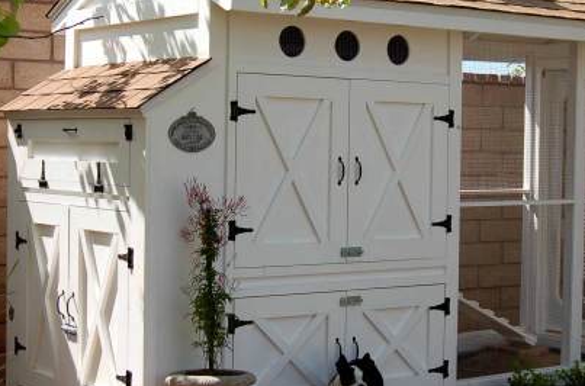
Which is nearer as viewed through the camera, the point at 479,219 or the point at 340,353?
the point at 340,353

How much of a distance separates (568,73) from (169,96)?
344 cm

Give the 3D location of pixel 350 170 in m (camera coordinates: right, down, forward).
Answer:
(0.36, -0.14, 6.20)

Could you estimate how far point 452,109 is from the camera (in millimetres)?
6620

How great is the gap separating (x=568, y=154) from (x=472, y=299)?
135 centimetres

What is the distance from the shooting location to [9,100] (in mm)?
7257

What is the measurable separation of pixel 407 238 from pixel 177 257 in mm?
1577

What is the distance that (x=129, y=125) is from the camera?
5653 millimetres

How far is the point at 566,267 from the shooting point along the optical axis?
7225 millimetres

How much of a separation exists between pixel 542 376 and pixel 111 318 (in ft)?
9.36

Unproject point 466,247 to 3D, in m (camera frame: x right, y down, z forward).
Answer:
(1.33, 0.42, 7.68)

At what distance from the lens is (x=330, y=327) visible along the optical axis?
20.2ft

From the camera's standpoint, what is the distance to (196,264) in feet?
18.7

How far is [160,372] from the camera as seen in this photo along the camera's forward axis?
5.64 metres

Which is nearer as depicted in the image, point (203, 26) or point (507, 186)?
point (203, 26)

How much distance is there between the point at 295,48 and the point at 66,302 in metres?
2.09

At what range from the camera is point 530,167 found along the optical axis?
8.01 metres

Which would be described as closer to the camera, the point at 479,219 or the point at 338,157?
the point at 338,157

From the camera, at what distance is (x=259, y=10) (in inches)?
222

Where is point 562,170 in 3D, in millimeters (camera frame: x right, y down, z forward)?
(2162, -179, 8001)

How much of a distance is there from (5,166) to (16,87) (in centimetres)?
56
